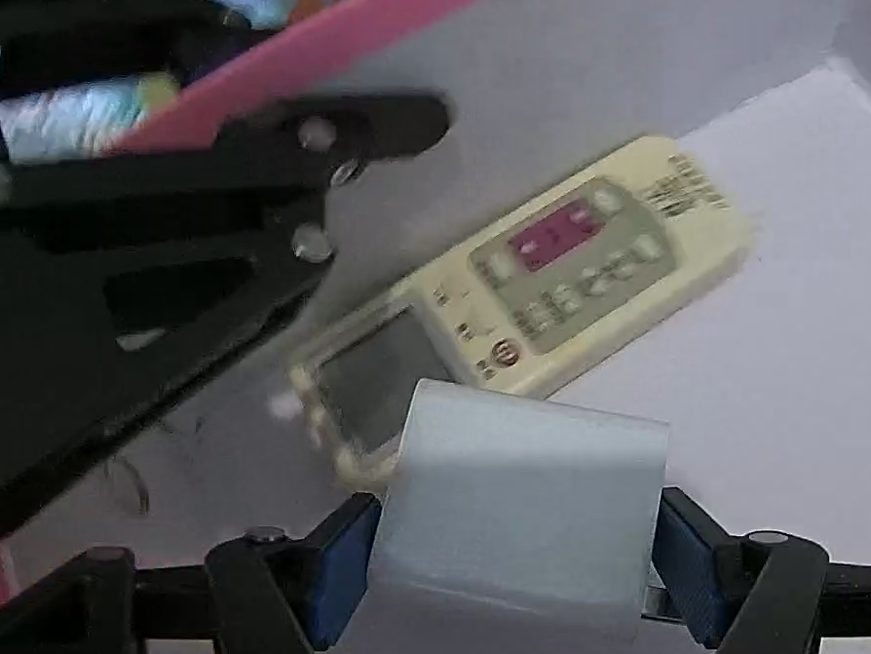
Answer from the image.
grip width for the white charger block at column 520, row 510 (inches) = 1.9
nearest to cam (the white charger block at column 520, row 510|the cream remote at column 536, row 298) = white charger block
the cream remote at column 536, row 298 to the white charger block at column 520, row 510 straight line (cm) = 10.2
